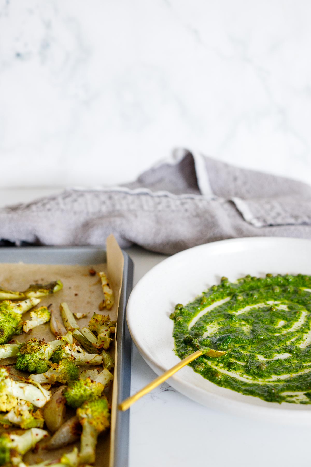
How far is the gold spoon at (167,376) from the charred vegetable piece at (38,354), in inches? It comes to 6.4 in.
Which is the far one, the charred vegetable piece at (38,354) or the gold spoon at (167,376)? The farther one is the charred vegetable piece.
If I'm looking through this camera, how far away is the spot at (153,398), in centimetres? It's roughly 62.8 cm from the lens.
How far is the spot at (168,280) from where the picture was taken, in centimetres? Depth: 80.6 cm.
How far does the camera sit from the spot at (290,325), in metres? The camera is 0.734 m from the spot at (290,325).
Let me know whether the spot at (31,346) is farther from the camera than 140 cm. nope
